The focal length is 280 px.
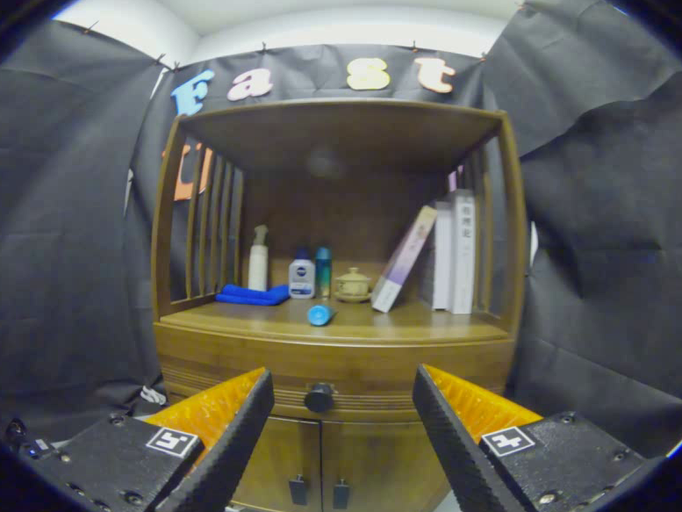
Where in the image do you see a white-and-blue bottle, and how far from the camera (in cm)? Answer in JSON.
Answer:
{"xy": [302, 277], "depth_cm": 67.2}

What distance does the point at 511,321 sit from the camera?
34.8 cm

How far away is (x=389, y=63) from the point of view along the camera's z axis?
1100 mm

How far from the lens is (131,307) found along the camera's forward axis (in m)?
1.04

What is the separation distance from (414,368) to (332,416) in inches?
5.77

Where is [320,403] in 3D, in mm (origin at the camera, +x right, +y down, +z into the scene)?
(-27, 216, 315)

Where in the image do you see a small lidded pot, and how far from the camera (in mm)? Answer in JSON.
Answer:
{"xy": [353, 284], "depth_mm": 629}

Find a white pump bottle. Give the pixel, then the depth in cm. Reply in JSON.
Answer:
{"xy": [258, 259], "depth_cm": 67.3}

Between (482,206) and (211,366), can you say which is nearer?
(211,366)

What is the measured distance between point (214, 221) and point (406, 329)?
469 millimetres

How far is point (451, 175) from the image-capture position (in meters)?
0.66

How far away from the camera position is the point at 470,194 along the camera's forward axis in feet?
1.66

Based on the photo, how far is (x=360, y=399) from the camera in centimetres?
34.8

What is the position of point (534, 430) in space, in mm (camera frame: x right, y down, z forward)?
(65, 67, 58)

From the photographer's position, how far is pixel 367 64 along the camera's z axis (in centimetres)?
110.8

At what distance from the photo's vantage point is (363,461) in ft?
1.10

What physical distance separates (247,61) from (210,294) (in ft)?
4.90

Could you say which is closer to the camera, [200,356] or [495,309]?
[200,356]

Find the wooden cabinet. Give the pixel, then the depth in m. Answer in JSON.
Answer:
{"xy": [339, 458], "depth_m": 0.339}

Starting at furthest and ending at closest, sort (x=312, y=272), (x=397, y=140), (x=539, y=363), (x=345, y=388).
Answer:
1. (x=539, y=363)
2. (x=312, y=272)
3. (x=397, y=140)
4. (x=345, y=388)

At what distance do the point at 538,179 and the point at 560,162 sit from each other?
0.14m

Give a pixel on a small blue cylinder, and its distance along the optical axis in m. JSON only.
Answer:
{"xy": [319, 315], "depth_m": 0.417}

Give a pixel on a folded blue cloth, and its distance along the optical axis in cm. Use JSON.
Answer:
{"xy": [251, 294], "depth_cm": 57.8}
